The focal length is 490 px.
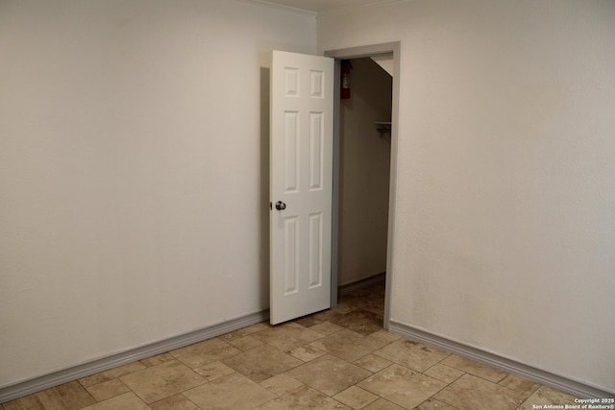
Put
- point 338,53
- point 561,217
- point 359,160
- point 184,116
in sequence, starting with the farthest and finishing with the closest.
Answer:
point 359,160 > point 338,53 > point 184,116 > point 561,217

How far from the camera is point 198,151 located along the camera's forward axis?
11.2 ft

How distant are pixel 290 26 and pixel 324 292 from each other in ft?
7.17

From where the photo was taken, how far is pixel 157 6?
311 centimetres

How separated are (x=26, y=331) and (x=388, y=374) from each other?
2156 mm

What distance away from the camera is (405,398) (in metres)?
2.81

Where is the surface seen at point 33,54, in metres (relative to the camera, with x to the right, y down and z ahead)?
(-1.49, -0.82, 2.66)

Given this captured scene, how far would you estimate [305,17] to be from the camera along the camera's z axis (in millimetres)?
3965

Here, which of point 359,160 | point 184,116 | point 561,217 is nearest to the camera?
point 561,217

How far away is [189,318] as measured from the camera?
11.5 ft

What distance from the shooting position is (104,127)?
295 cm

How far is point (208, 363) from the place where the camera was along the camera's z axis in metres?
3.23

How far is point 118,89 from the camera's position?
2988 millimetres

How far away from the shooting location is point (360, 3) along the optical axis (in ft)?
11.9

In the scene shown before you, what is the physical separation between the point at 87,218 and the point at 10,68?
2.99 feet

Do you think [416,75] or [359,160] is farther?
[359,160]

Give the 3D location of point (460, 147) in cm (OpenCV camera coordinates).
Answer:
(101, -38, 323)

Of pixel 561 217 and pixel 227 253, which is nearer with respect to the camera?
pixel 561 217

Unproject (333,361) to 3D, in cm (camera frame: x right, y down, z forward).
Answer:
(18, 105, 327)

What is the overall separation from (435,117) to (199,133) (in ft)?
5.35

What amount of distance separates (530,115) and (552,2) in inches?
24.8

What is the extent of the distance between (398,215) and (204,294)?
1.53m

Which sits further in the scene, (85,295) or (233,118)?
(233,118)
